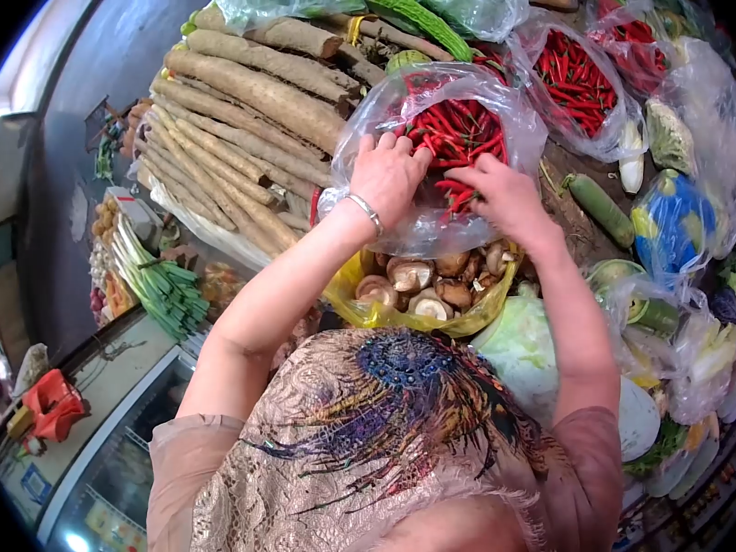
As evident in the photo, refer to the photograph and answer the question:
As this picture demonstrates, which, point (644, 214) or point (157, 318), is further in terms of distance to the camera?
point (157, 318)

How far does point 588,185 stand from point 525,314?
0.265 meters

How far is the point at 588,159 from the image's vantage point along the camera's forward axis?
15.26 inches

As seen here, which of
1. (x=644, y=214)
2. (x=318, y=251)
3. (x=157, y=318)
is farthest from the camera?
(x=157, y=318)

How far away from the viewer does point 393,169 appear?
0.286 meters

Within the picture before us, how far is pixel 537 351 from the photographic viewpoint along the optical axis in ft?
1.127

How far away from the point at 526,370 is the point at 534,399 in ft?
0.225

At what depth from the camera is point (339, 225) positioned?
285 mm

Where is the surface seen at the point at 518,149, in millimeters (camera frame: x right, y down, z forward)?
(194, -166, 305)

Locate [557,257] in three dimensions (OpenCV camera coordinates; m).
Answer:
(0.208, -0.021, 0.261)

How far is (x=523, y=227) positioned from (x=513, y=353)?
0.637 feet

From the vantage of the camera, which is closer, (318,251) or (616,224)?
(318,251)

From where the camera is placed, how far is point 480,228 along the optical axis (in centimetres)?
33.9

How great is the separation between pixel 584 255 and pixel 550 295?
0.252 metres

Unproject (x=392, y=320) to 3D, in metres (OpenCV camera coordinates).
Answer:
(0.036, 0.066, 0.411)

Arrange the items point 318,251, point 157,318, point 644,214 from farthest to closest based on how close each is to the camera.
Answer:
point 157,318 > point 644,214 > point 318,251

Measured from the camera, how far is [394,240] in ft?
1.150

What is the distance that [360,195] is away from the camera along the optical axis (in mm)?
290

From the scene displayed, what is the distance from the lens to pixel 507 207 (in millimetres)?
284

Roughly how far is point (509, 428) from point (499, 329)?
0.703 ft

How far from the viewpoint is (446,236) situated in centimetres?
36.0

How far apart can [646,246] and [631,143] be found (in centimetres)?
20.5
